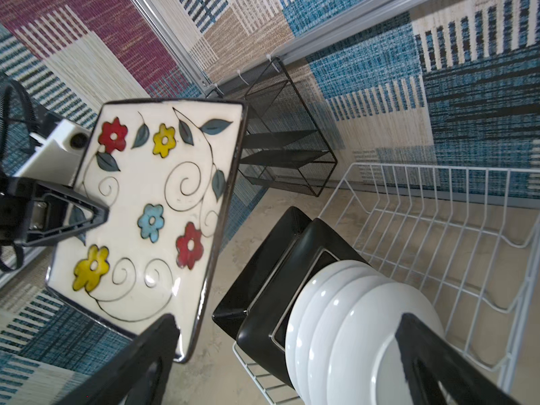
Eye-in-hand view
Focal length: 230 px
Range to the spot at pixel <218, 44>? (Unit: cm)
Around 61.8 centimetres.
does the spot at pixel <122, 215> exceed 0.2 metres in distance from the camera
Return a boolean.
true
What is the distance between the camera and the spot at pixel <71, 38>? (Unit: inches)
About 23.7 inches.
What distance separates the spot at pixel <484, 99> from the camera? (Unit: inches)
Approximately 13.3 inches.
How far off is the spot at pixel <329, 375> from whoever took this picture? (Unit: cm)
Its depth is about 24.2 centimetres.
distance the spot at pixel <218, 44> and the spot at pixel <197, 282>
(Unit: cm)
Around 62.6 centimetres.
